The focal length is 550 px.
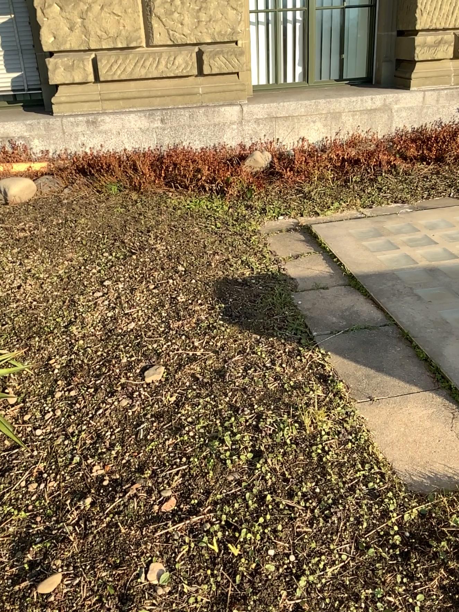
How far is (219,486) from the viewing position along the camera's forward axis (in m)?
1.75

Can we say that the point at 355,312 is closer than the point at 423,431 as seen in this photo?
No

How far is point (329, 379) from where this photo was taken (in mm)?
2298

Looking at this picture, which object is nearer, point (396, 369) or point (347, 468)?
point (347, 468)

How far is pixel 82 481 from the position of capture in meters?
1.80

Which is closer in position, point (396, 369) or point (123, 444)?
point (123, 444)

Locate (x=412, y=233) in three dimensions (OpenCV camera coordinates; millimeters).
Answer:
(1231, -485, 3706)

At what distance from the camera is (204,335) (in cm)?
263

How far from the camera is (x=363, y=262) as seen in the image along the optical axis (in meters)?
3.32

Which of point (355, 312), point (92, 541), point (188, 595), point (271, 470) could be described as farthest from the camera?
point (355, 312)

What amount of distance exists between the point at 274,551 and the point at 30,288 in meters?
2.20

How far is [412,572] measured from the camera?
149cm

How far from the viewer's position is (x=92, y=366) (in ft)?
7.93

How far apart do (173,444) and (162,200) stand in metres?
3.09

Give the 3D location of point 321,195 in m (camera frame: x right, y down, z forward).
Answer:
(0.78, -0.94, 4.65)

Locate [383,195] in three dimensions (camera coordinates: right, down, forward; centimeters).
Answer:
(130, -93, 462)

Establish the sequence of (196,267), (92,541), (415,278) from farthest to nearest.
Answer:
(196,267)
(415,278)
(92,541)

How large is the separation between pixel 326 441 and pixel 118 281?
1.73 m

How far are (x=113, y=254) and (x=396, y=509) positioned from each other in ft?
8.12

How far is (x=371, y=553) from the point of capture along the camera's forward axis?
1.54m

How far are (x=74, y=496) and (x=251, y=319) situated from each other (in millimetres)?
1296

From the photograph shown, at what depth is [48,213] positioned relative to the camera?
4399 mm

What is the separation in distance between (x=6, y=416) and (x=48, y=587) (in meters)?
0.80
